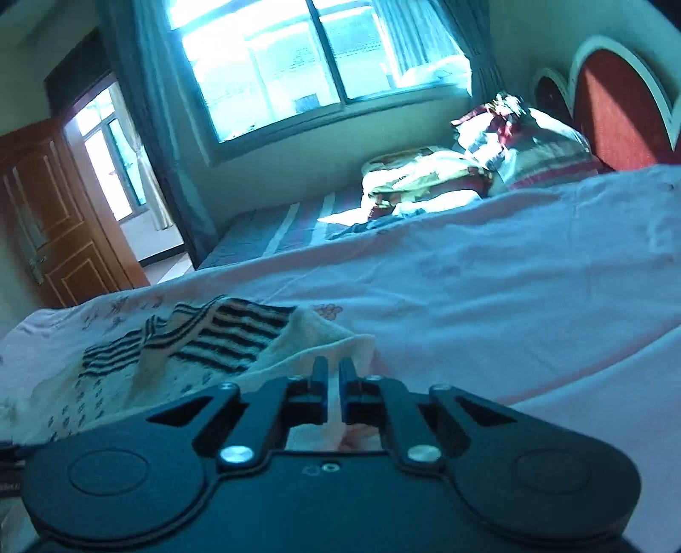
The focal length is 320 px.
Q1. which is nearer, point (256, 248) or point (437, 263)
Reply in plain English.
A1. Looking at point (256, 248) and point (437, 263), the camera sits closer to point (437, 263).

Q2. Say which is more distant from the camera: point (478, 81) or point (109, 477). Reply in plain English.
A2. When point (478, 81) and point (109, 477) are compared by camera distance, the farther is point (478, 81).

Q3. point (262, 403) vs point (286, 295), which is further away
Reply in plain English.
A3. Between point (262, 403) and point (286, 295), the one lying at greater depth is point (286, 295).

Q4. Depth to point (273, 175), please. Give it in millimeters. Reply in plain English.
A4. The range from the camera to point (273, 175) is 1769mm.

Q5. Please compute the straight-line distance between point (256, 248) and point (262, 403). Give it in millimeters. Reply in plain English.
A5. The 3D distance between point (256, 248) and point (262, 403) comes to 1330mm.

